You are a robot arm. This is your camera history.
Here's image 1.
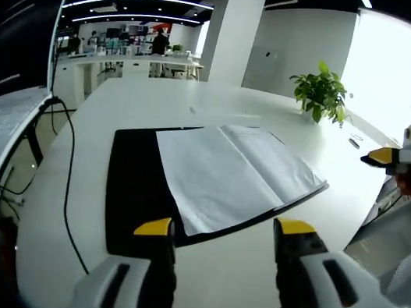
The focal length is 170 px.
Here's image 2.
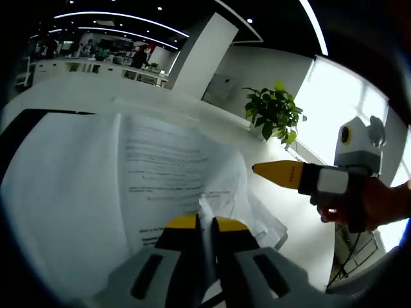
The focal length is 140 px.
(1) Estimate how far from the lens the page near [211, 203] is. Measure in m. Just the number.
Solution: 0.14
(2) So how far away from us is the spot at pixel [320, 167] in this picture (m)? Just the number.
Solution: 0.10
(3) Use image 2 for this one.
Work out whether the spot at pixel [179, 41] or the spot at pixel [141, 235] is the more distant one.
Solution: spot at pixel [179, 41]
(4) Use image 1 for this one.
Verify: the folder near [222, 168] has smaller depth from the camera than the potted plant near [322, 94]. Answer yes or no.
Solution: yes
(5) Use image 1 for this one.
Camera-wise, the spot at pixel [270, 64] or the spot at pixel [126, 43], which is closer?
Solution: spot at pixel [270, 64]
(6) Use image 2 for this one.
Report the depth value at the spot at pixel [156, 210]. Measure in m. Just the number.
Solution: 0.11
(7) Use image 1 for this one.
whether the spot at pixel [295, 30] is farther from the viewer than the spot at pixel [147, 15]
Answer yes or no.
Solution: no
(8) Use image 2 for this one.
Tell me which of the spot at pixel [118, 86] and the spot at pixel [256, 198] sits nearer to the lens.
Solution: spot at pixel [256, 198]
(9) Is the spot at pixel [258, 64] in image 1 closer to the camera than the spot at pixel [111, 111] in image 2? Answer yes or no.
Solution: no
